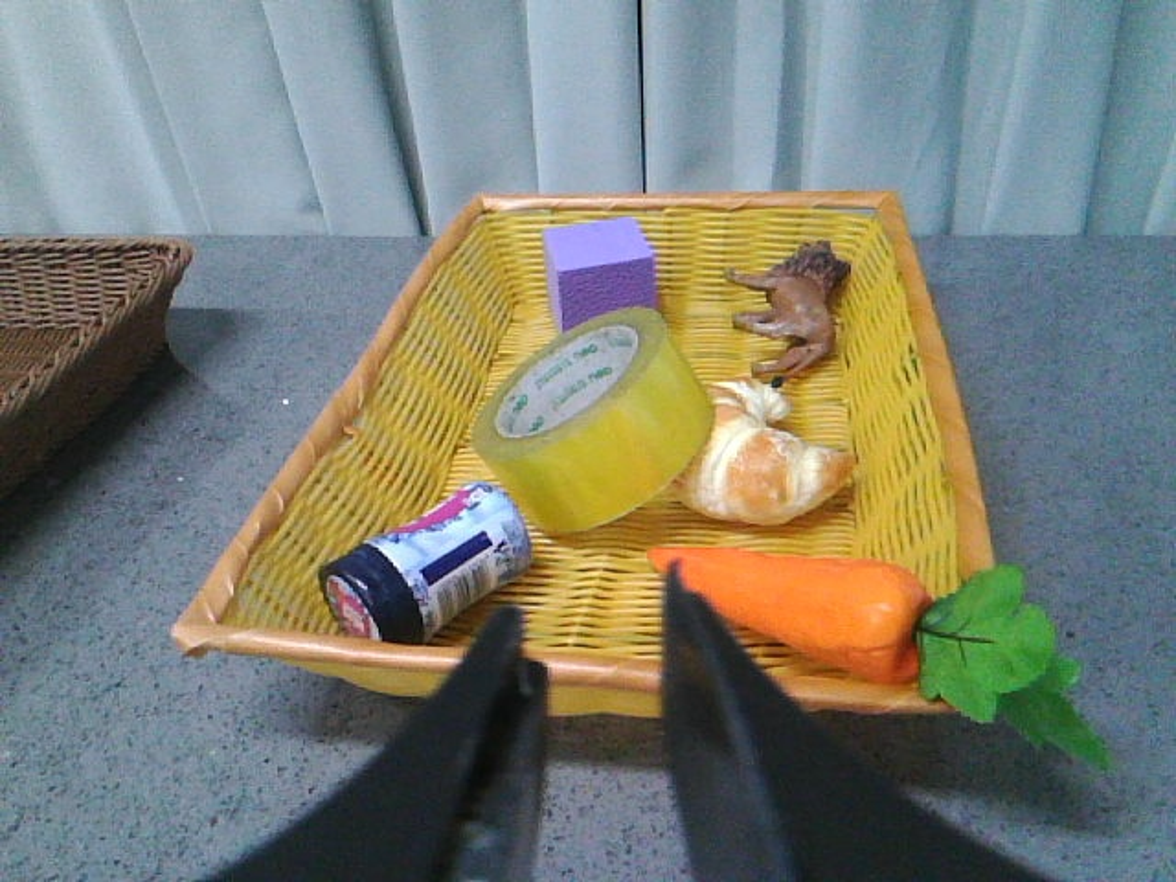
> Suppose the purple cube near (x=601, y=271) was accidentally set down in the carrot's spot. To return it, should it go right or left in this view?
left
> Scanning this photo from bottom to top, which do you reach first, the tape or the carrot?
the carrot
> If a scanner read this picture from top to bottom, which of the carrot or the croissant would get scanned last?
the carrot
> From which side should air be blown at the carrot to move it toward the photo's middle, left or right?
right
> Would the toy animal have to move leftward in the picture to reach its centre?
yes
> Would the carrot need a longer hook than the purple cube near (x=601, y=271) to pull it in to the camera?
no
